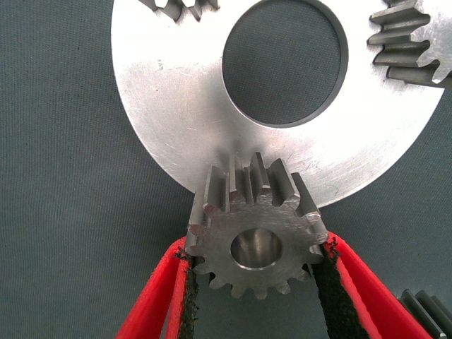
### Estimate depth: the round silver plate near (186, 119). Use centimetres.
Roughly 11.4 centimetres.

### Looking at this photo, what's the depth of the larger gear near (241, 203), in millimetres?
Roughly 74 millimetres.

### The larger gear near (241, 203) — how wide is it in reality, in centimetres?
Roughly 3.9 centimetres.

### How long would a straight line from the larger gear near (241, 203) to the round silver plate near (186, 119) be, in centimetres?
Roughly 5.4 centimetres.

